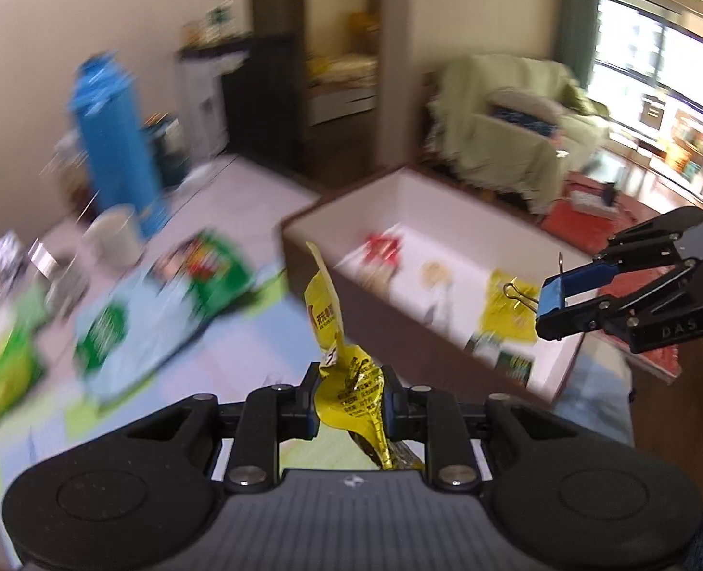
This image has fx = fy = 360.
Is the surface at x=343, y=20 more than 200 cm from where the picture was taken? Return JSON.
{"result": true}
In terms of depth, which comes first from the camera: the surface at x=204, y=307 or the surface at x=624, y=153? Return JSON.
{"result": "surface at x=204, y=307"}
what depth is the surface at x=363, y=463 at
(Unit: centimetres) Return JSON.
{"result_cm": 32}
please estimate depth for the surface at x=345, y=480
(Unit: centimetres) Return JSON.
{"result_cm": 6}
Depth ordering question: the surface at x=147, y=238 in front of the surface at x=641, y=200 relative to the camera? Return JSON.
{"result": true}
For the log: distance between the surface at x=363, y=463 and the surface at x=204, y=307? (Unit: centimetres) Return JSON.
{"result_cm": 27}
